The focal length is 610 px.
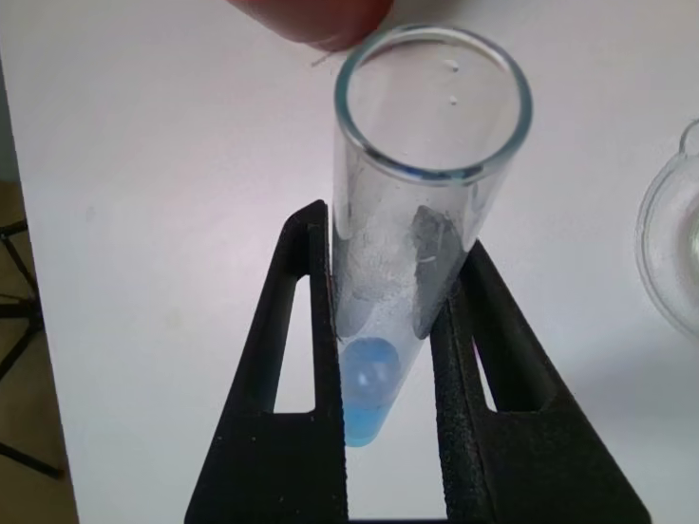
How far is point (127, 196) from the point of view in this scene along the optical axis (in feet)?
1.328

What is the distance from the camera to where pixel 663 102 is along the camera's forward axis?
272mm

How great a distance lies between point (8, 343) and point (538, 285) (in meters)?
1.688

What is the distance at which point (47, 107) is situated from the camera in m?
0.442

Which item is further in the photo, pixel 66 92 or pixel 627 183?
pixel 66 92

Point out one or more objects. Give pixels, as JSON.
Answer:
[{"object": "low clear beaker", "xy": [659, 222]}]

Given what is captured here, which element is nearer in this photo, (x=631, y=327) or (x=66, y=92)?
(x=631, y=327)

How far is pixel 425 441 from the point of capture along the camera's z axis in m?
0.311

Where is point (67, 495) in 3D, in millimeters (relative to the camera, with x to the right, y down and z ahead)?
(-699, 581, 1500)

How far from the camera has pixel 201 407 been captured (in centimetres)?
37.2

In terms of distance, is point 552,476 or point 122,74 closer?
point 552,476

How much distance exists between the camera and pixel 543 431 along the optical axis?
0.258 feet

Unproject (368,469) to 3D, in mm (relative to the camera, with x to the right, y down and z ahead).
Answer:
(10, 108, 323)

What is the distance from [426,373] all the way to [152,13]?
0.296 metres

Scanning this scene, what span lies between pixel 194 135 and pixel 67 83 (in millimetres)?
129

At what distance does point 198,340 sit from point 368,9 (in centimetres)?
21.4

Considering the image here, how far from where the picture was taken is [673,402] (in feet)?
0.870

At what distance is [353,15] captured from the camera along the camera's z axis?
11.92 inches
